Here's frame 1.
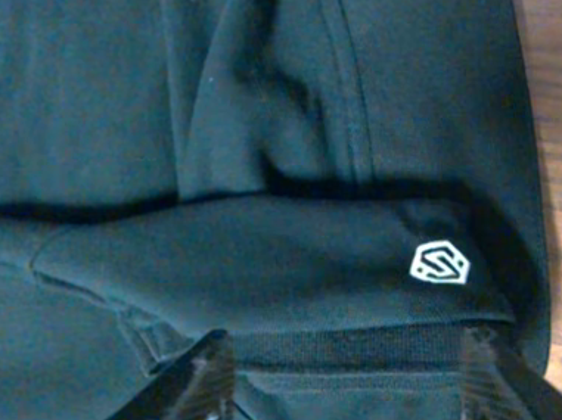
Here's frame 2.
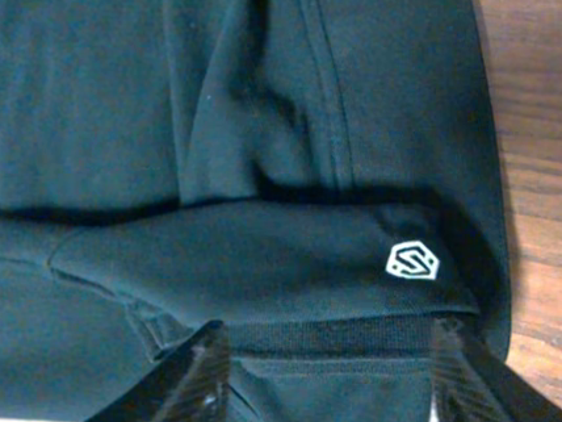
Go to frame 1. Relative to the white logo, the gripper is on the left.
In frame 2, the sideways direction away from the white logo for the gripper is left.
